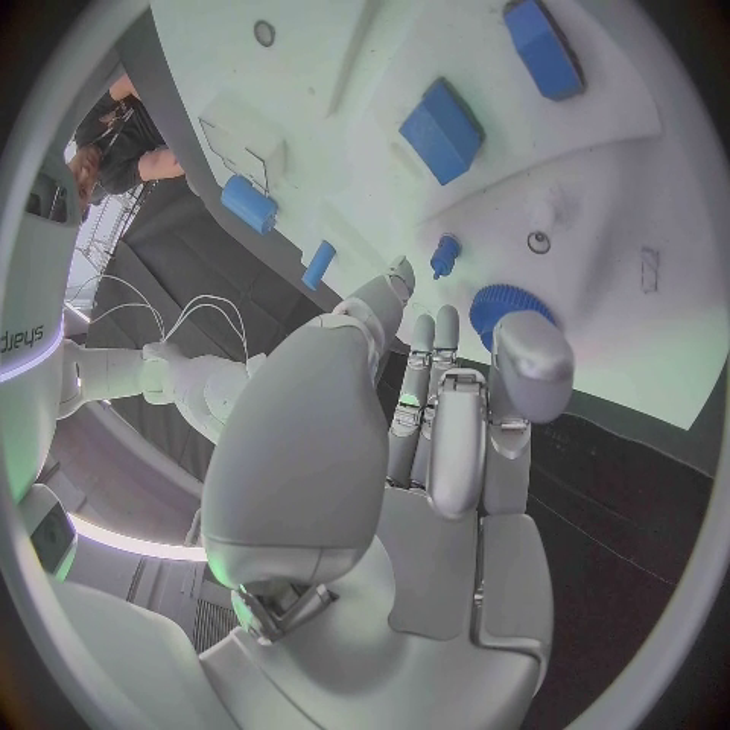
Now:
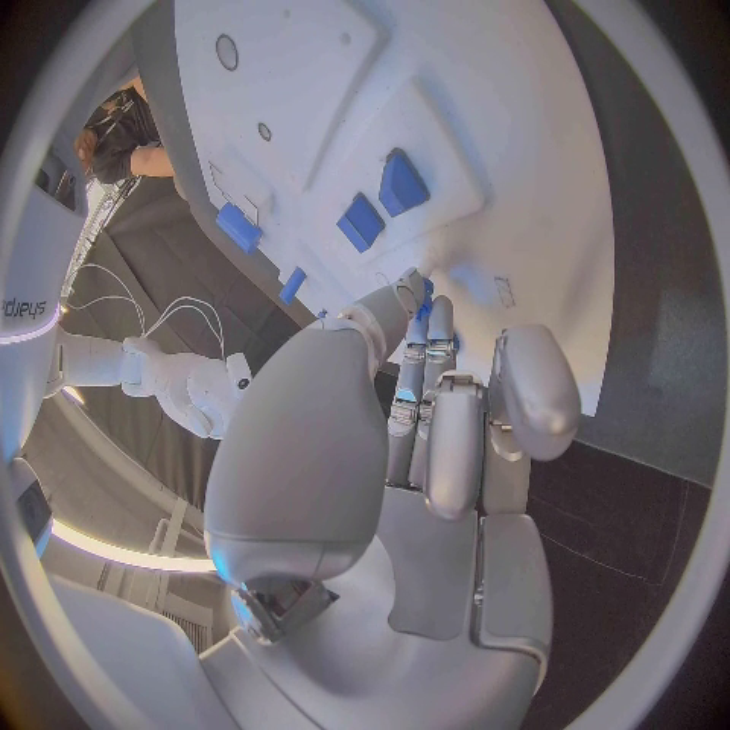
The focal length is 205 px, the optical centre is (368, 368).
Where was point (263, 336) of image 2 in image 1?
[291, 327]
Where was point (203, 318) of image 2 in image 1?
[223, 316]
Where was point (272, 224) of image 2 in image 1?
[289, 189]
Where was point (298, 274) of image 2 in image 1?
[325, 250]
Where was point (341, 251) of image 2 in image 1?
[387, 207]
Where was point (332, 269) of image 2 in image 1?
[371, 238]
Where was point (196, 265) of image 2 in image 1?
[218, 261]
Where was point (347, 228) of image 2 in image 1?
[420, 139]
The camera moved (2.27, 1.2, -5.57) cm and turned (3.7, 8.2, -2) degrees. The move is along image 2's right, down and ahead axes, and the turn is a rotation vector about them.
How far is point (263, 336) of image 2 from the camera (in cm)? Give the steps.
Same point in image 1: (291, 327)
Lens distortion: too large to triangulate
Estimated depth ≈ 118.9 cm
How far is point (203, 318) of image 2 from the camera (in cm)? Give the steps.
Same point in image 1: (223, 316)
Lens distortion: too large to triangulate
Estimated depth ≈ 94.8 cm
